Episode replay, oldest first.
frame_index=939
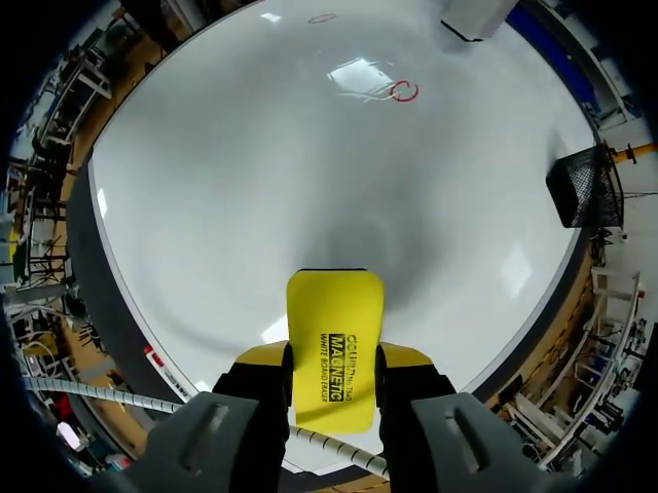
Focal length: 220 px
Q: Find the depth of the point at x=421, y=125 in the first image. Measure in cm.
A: 15.0 cm
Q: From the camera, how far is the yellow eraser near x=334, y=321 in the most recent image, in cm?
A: 10.4 cm
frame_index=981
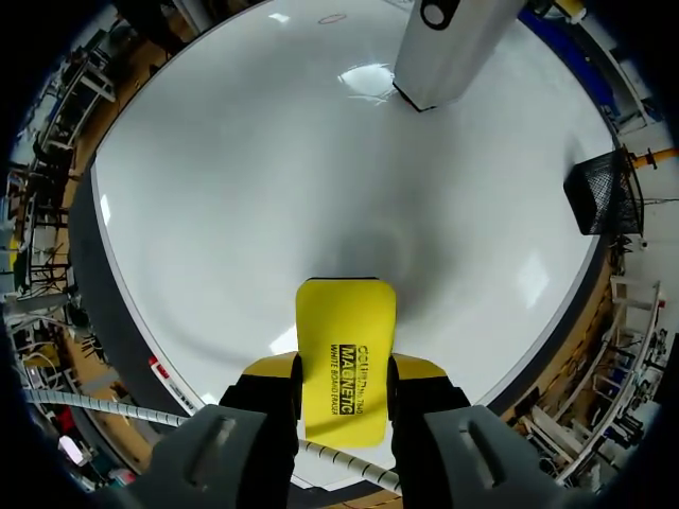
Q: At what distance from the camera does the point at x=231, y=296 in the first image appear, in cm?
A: 15.3 cm
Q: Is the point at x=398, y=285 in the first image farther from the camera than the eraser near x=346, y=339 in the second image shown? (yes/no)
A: Yes
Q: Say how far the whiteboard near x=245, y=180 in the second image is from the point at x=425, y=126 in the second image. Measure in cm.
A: 14.9 cm
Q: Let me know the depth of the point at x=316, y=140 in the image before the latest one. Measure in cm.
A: 15.1 cm
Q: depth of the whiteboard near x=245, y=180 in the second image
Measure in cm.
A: 15.1 cm
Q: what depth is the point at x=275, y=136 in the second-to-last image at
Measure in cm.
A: 15.1 cm
